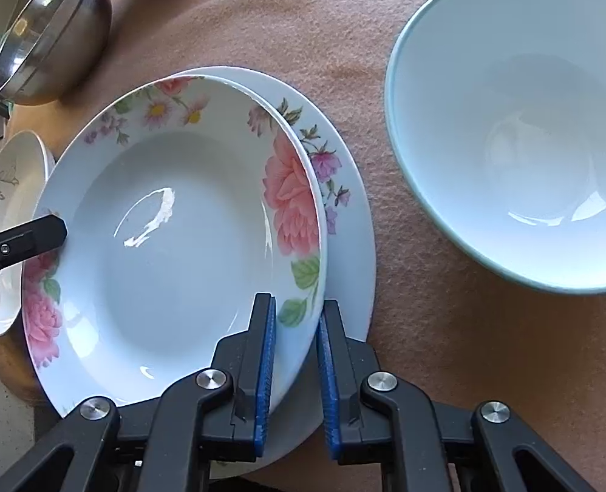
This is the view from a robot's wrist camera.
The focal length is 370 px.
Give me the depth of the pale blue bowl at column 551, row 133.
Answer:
Roughly 11.1 cm from the viewpoint.
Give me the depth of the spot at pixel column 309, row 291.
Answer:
Roughly 11.9 cm from the viewpoint.
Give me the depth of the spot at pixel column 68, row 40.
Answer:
Roughly 20.9 cm from the viewpoint.
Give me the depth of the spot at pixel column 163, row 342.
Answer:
Roughly 17.1 cm from the viewpoint.
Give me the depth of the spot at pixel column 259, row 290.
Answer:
Roughly 14.8 cm from the viewpoint.
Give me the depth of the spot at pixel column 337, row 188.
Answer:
Roughly 13.4 cm from the viewpoint.
